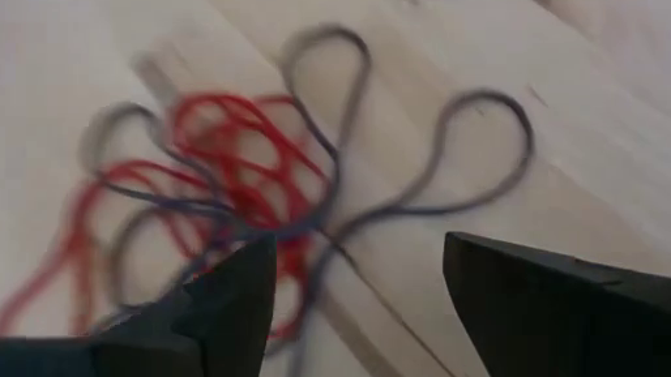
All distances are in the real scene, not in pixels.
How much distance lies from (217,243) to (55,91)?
10.4cm

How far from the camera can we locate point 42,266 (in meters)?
0.152

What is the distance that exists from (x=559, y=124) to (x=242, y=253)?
0.112m

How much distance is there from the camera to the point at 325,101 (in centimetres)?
15.5

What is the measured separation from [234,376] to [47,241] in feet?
0.395

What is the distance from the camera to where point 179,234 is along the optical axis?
147 millimetres

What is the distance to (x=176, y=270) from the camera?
0.144 meters

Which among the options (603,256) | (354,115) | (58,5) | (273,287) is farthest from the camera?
(58,5)

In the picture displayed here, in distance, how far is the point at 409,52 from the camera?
0.156 m

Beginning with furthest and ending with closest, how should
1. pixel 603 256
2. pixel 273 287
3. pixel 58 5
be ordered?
pixel 58 5 > pixel 603 256 > pixel 273 287

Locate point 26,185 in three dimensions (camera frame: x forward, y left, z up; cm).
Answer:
(16.3, 12.3, 0.1)

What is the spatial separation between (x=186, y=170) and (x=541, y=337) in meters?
0.125

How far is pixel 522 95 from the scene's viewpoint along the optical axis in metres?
0.145

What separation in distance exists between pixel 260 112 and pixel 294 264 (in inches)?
2.27

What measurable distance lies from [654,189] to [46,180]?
21.4 centimetres

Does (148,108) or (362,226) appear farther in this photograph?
(148,108)

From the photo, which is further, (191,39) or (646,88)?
(191,39)

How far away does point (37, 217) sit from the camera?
0.158 m

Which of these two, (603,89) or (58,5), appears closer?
(603,89)

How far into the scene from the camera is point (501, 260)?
86 millimetres

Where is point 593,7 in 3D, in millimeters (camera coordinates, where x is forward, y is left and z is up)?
(151, -92, 65)

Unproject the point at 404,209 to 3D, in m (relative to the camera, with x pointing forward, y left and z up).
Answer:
(0.140, -0.022, -0.007)

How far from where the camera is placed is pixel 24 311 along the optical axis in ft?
0.486
